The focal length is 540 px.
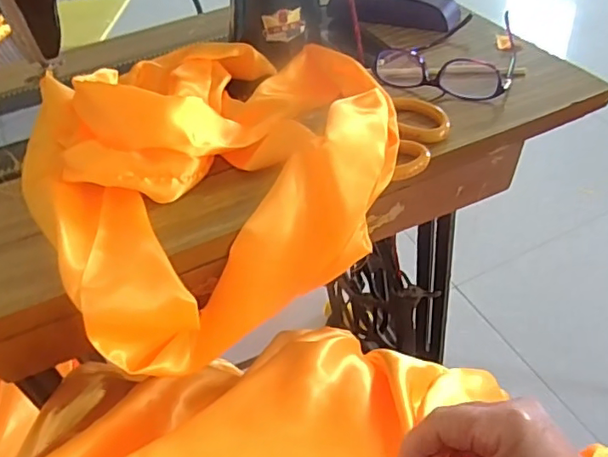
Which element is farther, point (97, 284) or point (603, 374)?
point (603, 374)

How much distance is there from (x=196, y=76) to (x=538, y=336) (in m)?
0.95

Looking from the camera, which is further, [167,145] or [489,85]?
[489,85]

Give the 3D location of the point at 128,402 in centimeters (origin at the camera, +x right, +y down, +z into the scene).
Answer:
(-13.9, 13.9, 44.0)

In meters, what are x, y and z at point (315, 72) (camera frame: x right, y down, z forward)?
(0.011, -0.142, 0.498)

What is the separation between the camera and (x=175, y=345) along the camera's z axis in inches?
16.71

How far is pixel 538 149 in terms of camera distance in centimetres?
160.9

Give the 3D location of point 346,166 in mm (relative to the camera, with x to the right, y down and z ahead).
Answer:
(31, -45, 397)

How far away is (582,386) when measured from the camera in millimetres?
1056

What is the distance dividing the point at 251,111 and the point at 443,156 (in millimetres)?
172

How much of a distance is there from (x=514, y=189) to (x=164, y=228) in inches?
54.68

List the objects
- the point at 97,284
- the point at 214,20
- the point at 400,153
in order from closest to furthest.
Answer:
1. the point at 97,284
2. the point at 400,153
3. the point at 214,20

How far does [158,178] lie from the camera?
42.8cm

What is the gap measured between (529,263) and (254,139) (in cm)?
104.4

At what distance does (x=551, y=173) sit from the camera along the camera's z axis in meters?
1.57

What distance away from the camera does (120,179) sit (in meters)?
0.42

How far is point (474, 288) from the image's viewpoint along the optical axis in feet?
4.16

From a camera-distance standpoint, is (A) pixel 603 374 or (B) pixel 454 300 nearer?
(A) pixel 603 374

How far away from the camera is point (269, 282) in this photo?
418mm

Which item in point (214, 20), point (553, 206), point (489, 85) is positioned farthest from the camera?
point (553, 206)

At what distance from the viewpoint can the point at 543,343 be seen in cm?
112.5

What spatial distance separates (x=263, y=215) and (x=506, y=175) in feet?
0.79

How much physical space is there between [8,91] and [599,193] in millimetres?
1408
